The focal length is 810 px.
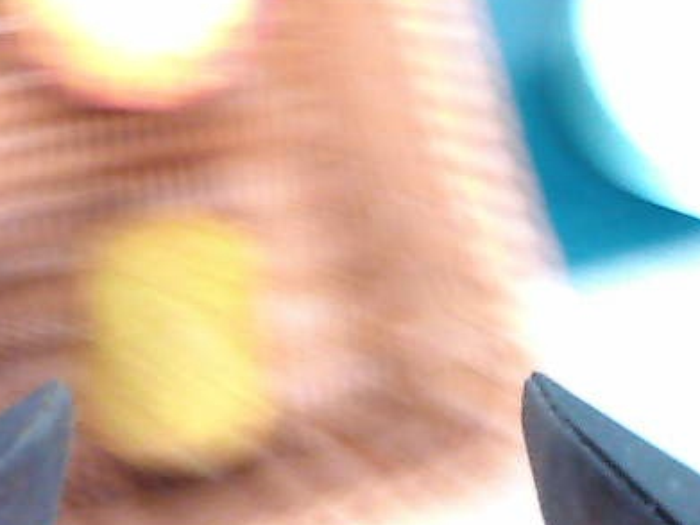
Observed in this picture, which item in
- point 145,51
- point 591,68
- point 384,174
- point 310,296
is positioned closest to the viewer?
point 145,51

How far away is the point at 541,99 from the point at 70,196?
18.8 centimetres

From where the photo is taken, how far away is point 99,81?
0.234 meters

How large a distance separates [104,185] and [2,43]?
0.061 meters

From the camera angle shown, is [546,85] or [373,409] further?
[546,85]

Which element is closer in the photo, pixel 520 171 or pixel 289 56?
pixel 289 56

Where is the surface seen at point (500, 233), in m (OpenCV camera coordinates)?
(0.042, -0.008, 0.233)

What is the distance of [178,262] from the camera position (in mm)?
223

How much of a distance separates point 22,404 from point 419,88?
0.163 m

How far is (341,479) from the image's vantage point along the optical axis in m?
0.227

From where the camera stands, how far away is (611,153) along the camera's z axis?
1.026 ft

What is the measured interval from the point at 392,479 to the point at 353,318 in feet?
0.215

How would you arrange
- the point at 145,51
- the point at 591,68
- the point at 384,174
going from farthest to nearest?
1. the point at 591,68
2. the point at 384,174
3. the point at 145,51

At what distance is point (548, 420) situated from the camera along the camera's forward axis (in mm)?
113

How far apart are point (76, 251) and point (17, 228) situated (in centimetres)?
2.0

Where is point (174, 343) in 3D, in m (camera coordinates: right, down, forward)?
(-0.047, 0.022, 0.218)

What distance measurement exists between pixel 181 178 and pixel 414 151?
86 mm

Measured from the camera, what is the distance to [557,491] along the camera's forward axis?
0.367ft

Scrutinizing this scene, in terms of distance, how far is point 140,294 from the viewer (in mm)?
216

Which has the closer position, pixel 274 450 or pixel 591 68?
pixel 274 450

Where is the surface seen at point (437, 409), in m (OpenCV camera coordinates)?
(0.025, 0.043, 0.243)

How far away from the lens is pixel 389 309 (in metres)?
0.260

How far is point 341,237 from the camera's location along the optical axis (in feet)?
0.899
